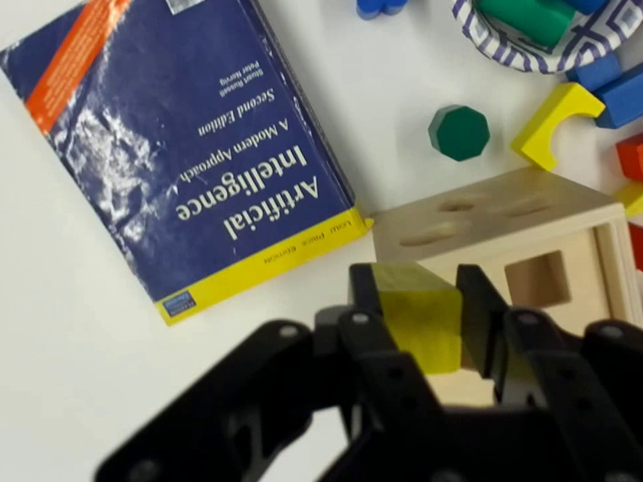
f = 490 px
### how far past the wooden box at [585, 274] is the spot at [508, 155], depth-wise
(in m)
0.110 m

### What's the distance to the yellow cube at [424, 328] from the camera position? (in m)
0.165 m

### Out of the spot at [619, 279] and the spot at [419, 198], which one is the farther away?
the spot at [419, 198]

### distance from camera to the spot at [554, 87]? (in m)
0.390 m

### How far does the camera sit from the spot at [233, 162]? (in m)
0.374 m

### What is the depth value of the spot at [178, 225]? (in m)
0.390 m

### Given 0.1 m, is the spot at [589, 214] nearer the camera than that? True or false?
false

